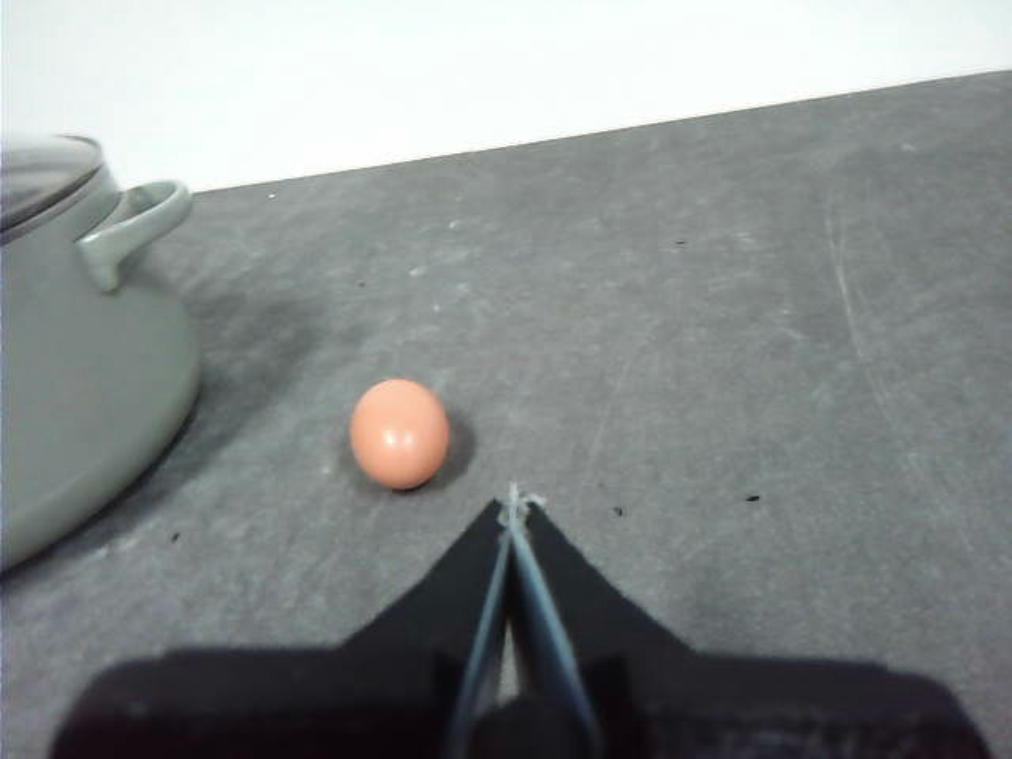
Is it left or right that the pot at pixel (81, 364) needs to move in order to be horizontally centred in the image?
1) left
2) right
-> 2
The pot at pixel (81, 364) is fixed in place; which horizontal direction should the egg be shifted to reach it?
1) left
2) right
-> 1
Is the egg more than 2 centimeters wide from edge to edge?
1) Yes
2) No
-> 1
